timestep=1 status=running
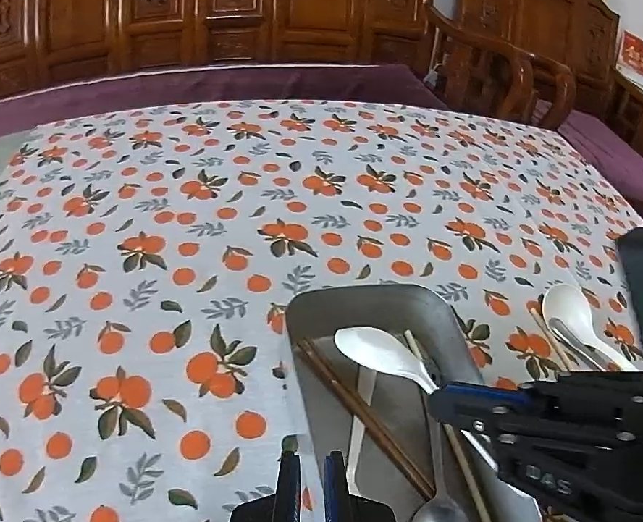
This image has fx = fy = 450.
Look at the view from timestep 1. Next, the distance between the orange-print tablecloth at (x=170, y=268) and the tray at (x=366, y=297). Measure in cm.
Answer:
About 18.3cm, straight-line.
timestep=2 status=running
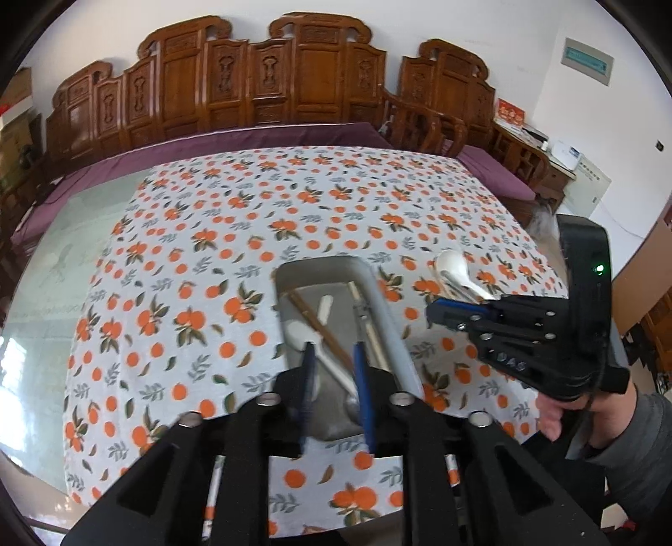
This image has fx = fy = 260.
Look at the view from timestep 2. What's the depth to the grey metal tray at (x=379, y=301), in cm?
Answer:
The camera is 32.2cm from the grey metal tray at (x=379, y=301).
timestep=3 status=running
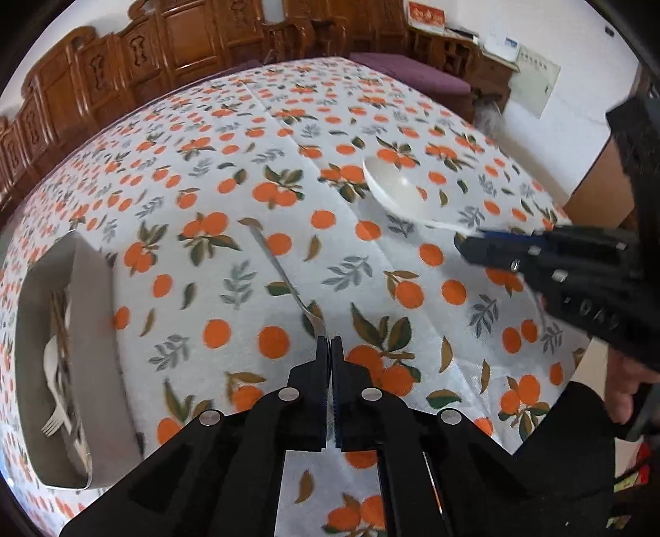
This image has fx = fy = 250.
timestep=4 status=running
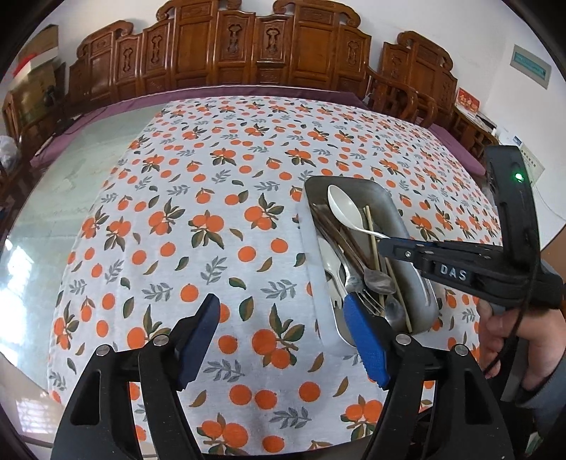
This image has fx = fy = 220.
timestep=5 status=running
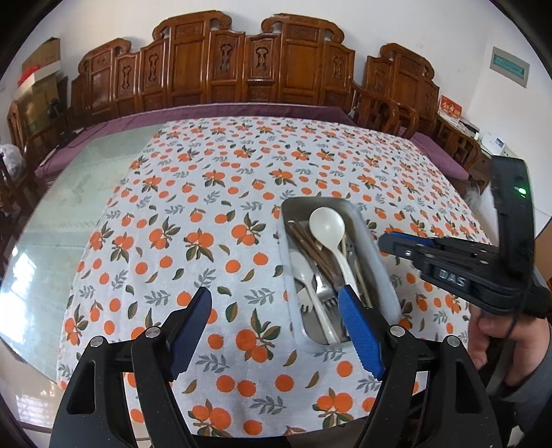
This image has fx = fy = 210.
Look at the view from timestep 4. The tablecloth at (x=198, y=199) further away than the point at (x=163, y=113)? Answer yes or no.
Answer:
No.
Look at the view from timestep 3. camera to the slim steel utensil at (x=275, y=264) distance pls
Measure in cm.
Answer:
18.3cm.
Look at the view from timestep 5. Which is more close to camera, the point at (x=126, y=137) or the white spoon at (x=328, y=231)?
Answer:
Should be the white spoon at (x=328, y=231).
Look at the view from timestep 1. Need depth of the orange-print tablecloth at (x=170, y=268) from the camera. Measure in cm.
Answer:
Somewhere near 39.3cm.
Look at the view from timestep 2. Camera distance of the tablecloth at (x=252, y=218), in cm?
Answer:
It's 44.2cm away.
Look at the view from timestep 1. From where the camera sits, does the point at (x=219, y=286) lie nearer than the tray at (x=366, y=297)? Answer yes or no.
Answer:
No.
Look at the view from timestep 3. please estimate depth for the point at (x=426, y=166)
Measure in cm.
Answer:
The depth is 24.7cm.
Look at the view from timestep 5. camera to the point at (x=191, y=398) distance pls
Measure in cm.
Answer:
Approximately 17.2cm.
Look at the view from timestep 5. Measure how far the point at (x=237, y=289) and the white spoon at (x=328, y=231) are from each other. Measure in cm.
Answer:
roughly 15.4cm
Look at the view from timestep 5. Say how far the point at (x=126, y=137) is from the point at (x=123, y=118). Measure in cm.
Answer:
80.0cm or so.
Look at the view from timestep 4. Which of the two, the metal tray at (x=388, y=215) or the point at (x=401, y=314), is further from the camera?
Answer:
The metal tray at (x=388, y=215) is deeper.
